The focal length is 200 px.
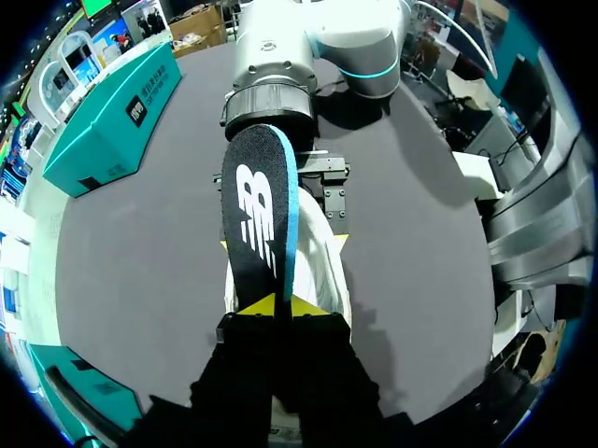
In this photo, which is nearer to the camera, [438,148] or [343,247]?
[343,247]

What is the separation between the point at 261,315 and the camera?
86 millimetres

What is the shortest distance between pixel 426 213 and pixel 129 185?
0.50 meters

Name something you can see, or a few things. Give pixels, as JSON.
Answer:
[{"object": "insole", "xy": [263, 215]}]

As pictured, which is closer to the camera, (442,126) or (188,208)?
(188,208)

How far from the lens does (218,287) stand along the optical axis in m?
0.21

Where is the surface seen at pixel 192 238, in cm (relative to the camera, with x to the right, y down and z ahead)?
(-13.0, 2.0, 23.7)

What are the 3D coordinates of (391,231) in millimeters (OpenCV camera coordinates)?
(127, 10, 233)

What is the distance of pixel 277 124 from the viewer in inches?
4.72

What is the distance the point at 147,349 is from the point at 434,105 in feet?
8.31

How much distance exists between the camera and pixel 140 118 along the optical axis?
0.871ft

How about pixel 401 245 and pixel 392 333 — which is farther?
pixel 401 245

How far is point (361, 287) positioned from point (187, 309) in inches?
8.40

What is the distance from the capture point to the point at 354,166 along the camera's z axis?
0.27 meters

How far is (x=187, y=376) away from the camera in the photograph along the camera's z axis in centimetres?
17.2

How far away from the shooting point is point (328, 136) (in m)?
0.29

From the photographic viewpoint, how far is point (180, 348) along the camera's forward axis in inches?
7.35

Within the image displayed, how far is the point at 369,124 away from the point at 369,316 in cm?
30.1
